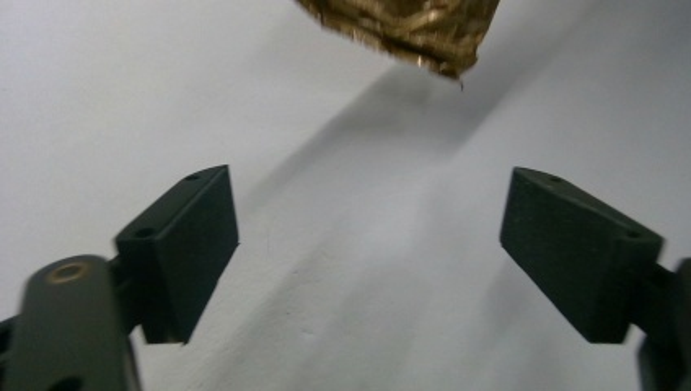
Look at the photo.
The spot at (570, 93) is 0.0 cm above the work surface.
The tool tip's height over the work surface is 3.1 cm.
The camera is 12.7 cm above the work surface.
